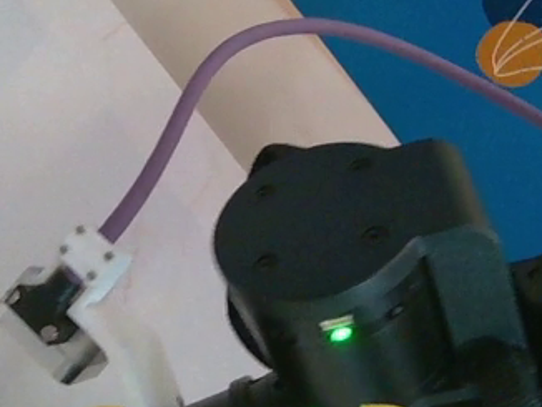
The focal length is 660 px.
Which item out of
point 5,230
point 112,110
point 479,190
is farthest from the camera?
point 479,190

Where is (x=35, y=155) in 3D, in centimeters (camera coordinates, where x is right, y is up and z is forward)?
(-16.0, 3.3, 43.6)

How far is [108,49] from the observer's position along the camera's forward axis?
0.588m

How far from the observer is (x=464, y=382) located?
0.585 feet

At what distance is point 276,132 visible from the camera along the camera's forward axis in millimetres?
706

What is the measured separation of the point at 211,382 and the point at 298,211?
0.305 metres

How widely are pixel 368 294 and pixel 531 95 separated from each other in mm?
537

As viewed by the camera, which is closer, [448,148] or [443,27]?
[448,148]

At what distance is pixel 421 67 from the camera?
64.2 cm

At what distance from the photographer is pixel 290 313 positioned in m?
0.149

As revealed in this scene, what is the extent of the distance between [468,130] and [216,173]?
0.816 feet

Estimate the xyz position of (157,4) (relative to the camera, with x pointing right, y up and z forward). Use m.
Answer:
(-0.124, 0.217, 0.700)

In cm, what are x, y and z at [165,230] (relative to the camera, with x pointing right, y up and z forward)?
(-8.2, -2.0, 50.2)

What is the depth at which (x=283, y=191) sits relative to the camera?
17.8 centimetres

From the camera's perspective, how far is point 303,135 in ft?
2.292

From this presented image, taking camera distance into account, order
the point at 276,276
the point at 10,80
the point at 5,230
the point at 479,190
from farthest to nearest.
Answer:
the point at 479,190 > the point at 10,80 > the point at 5,230 > the point at 276,276

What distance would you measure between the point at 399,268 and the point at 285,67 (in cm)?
55.5

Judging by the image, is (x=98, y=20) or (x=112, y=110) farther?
(x=98, y=20)

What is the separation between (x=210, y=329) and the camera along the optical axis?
1.563 ft

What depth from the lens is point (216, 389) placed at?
447 millimetres

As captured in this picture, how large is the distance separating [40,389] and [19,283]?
0.460ft

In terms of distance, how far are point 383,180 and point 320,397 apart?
0.058 meters

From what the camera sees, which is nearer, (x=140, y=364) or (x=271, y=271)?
(x=271, y=271)
